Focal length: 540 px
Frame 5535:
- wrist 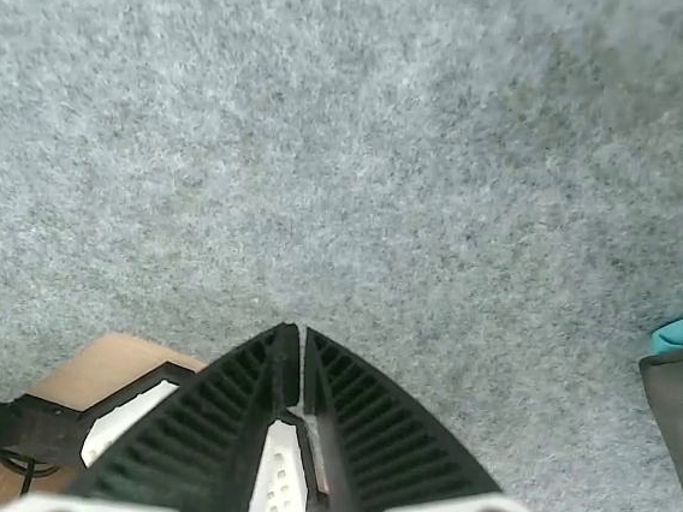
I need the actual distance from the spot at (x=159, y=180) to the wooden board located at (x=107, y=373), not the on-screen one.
~105 millimeters

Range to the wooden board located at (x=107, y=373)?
Estimated at 250 millimeters.

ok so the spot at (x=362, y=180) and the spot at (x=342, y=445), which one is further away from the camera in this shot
Farther: the spot at (x=362, y=180)

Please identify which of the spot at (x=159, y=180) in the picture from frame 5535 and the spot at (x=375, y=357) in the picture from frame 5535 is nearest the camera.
The spot at (x=159, y=180) in the picture from frame 5535 is in front.

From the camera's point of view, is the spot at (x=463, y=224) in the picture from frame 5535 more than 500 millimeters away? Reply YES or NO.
NO

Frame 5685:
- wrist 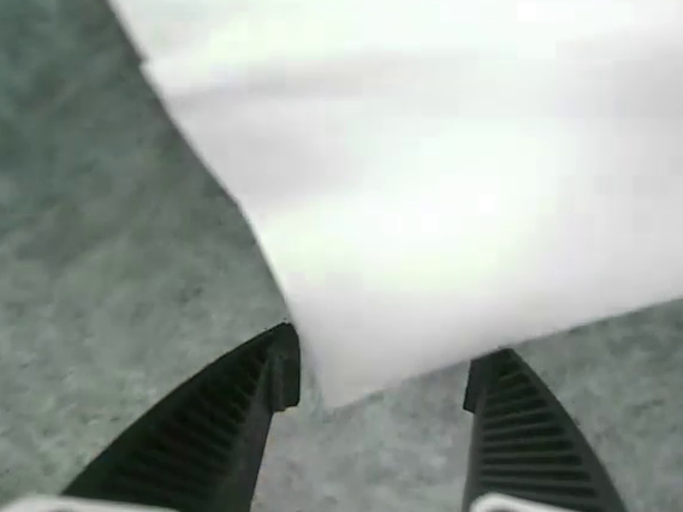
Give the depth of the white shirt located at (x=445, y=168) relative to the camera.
107 millimeters, roughly.

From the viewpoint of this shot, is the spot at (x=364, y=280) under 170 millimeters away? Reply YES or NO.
YES

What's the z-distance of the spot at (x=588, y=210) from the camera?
110 millimeters or so.

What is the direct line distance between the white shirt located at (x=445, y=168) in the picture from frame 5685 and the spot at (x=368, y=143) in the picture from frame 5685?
About 16 millimeters apart.

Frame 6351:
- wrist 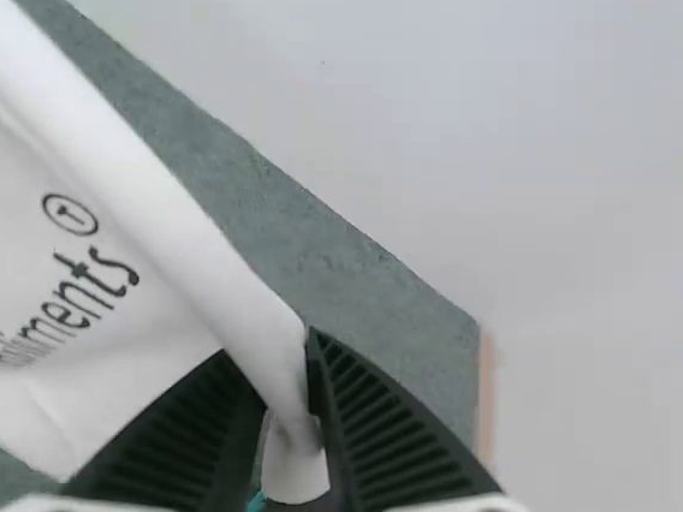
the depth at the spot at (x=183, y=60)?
Somewhere near 507 millimeters.

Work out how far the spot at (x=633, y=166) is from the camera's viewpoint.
Somewhere near 509 millimeters.

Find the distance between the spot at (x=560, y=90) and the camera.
Roughly 471 millimeters from the viewpoint.

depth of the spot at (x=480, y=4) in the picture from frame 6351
The depth is 434 millimeters.

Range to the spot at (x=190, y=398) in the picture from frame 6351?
102 millimeters or so.

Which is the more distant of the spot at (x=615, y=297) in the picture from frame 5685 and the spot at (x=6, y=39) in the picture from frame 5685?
The more distant is the spot at (x=615, y=297) in the picture from frame 5685.

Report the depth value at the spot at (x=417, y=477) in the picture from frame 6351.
Looks like 87 millimeters.

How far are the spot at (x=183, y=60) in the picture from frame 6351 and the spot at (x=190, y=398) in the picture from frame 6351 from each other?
Around 472 millimeters, point to point.

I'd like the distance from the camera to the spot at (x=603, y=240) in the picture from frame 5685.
I'd estimate 114 millimeters.

